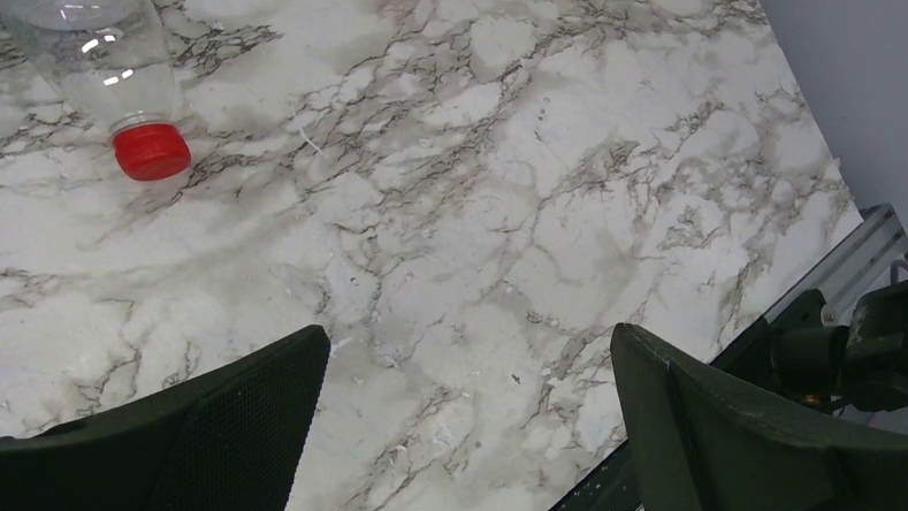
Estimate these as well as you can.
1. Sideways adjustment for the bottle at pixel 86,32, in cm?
left: 21.9cm
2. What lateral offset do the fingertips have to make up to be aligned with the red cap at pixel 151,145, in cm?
left: 16.1cm
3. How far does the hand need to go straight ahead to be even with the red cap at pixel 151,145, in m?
~0.126m
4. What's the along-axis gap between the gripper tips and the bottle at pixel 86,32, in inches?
~8.0in
